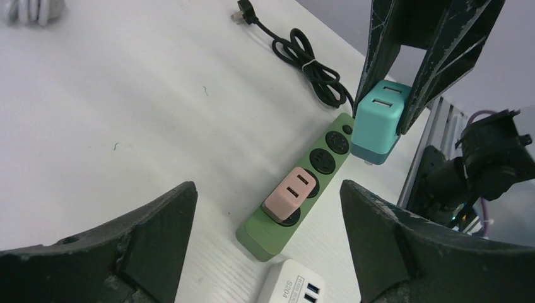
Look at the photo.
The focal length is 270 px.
- Sweeping upward from the bottom border of the picture, would the teal plug be reached before the green power strip?
A: yes
B: no
- B
- Suppose the image is a map with north at the bottom. Is the teal plug north of the green power strip?
A: yes
B: no
- B
- If the green power strip tows the teal plug behind it, which way is the pair heading in the image, right or left?
A: right
B: left
- B
- Suppose two grippers wait at opposite side edges of the image. Which one, left or right, has the shorter reach to the teal plug?
A: left
B: right
- B
- If the camera's view of one object were obstructed by the other after lining them up, which would be getting obstructed, the teal plug or the green power strip?
A: the green power strip
B: the teal plug
- A
